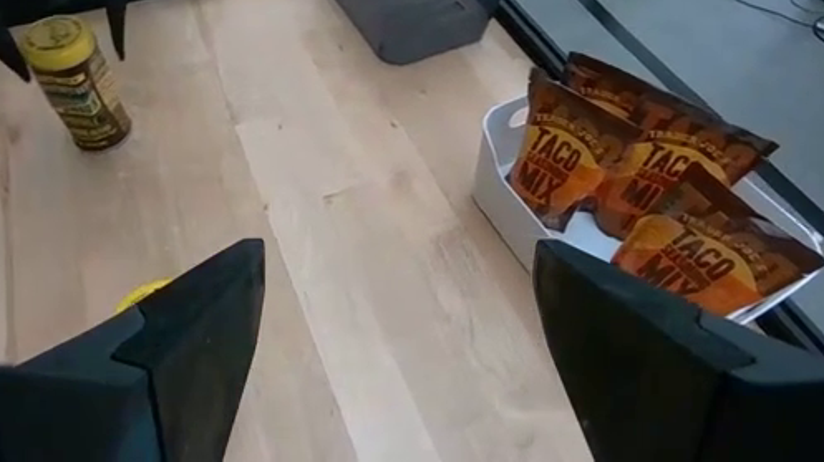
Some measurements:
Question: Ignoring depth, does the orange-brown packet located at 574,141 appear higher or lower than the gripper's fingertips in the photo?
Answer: Higher.

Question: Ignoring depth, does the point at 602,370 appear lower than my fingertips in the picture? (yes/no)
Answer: Yes.

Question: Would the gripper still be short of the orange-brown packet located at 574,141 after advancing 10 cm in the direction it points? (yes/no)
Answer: Yes.

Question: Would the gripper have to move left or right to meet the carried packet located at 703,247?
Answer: Right.

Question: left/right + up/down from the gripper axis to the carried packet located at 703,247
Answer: Right 20.2 cm; down 10.1 cm.

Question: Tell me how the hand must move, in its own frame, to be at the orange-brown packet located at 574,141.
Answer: Right 13.8 cm; down 5.3 cm; forward 24.0 cm.

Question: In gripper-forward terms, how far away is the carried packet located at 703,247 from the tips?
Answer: About 18.4 cm.

